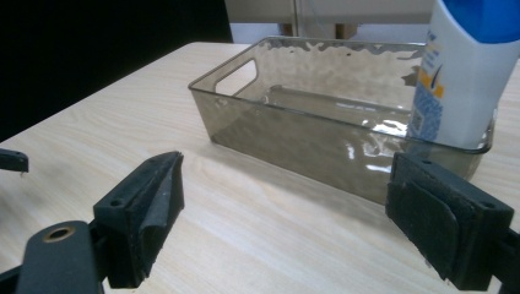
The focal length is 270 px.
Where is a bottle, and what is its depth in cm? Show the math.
Position in the image: (458, 79)
Opposite edges: (423, 59), (507, 78)
Size in pixels = √((507 − 423)² + (78 − 59)²) = 86 px
True size ≈ 4.4 cm
Depth = focal length × true size ÷ size in pixels = 270 × 4.4 ÷ 86 = 13.8 cm
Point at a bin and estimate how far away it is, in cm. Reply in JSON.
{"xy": [342, 152], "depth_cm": 20.7}
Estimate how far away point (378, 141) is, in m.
0.180
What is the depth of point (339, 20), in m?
1.606
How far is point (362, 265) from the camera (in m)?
0.189
